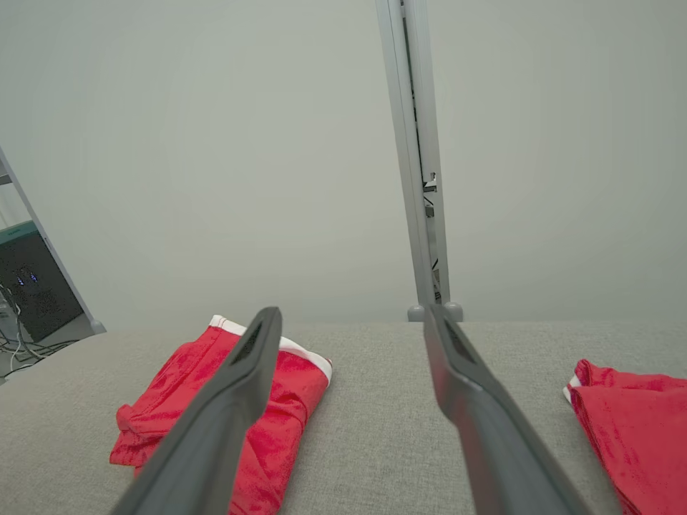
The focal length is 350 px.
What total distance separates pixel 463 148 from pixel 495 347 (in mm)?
354

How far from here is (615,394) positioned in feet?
0.786

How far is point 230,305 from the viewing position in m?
0.866

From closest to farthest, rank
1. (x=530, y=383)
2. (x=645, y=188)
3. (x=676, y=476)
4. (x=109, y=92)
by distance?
(x=676, y=476) < (x=530, y=383) < (x=645, y=188) < (x=109, y=92)

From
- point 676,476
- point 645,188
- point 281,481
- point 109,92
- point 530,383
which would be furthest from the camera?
point 109,92

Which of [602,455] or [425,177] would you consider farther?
[425,177]

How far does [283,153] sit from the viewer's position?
2.202ft

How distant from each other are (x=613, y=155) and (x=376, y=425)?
21.05 inches

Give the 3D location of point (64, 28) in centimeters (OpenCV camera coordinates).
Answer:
(-54.9, -45.0, 66.8)

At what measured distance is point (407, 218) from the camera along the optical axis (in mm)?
663

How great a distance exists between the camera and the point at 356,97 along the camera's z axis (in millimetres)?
597

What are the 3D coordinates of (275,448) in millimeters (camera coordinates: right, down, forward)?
(-50, 140, 256)

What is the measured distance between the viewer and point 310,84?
1.989 ft

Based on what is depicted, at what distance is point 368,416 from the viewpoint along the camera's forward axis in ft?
1.005

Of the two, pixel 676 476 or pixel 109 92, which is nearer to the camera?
pixel 676 476

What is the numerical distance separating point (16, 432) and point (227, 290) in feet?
1.583

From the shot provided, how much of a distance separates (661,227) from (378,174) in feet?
1.520

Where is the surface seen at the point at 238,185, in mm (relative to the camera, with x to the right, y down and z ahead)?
(-215, -147, 722)

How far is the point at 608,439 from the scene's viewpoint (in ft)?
0.700

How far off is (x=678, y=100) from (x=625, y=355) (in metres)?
0.394

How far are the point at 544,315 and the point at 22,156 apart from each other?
122.5 centimetres

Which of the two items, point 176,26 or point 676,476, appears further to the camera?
point 176,26

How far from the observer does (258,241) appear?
767mm
